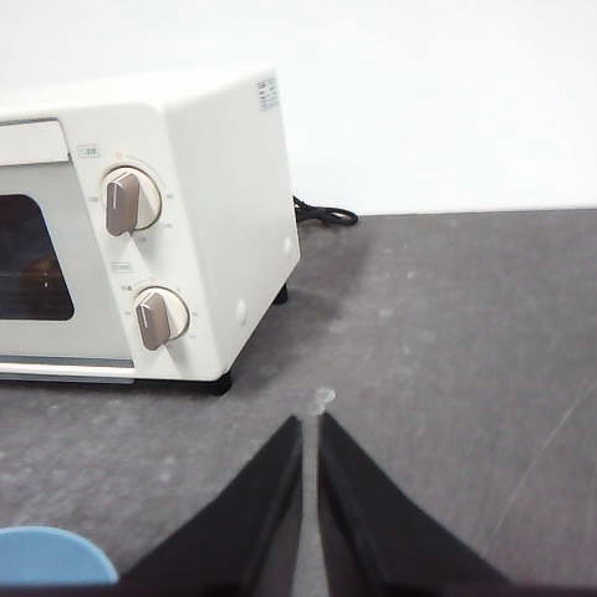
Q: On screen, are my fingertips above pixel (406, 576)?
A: Yes.
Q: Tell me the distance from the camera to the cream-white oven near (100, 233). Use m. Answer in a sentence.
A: Its depth is about 0.336 m.
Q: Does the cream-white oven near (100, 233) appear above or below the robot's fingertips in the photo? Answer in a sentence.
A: The cream-white oven near (100, 233) appears above the robot's fingertips in the photo.
